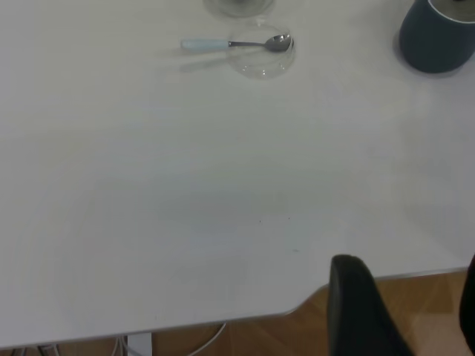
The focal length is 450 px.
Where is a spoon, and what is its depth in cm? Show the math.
Position in the image: (277, 44)
Opposite edges: (183, 48), (291, 42)
Span in pixels = √((291 - 183)² + (48 - 42)²) = 108 px
Real span ≈ 13.9 cm
Distance = focal length · real span / span in pixels = 450 · 13.9 / 108 = 57.9 cm
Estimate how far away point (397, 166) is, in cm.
52.2
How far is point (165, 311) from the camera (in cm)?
45.1
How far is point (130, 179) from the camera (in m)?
0.508
